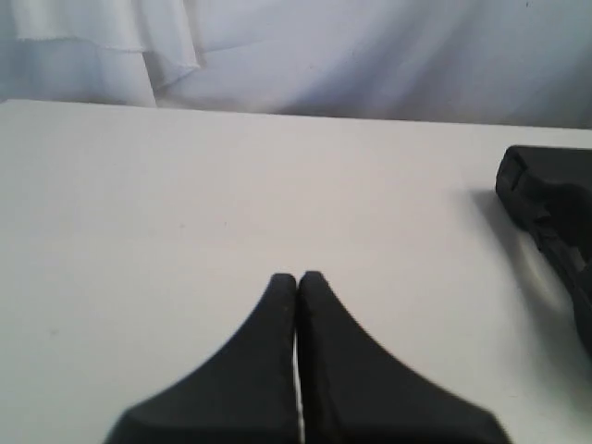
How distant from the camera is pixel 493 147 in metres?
0.615

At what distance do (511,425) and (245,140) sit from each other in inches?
17.89

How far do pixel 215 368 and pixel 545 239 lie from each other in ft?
1.277

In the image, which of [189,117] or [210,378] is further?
[189,117]

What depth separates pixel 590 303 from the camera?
30.1 cm

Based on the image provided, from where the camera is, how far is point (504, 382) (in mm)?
311

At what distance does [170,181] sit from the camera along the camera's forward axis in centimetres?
52.9

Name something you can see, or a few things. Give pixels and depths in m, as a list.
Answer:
- case (550, 213): 0.416 m

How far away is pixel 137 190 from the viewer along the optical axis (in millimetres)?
512

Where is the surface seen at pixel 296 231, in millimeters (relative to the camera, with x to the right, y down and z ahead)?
(2, 30, 451)

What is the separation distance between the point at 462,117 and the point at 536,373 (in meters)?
0.637

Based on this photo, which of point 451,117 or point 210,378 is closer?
point 210,378

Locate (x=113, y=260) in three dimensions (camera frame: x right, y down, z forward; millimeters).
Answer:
(-163, 53, 412)

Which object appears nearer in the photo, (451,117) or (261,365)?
(261,365)

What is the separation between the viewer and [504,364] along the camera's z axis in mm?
323

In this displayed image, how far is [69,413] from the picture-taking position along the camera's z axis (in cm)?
28.8

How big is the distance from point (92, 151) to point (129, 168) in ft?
0.252

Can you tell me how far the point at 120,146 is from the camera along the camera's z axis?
60.3cm
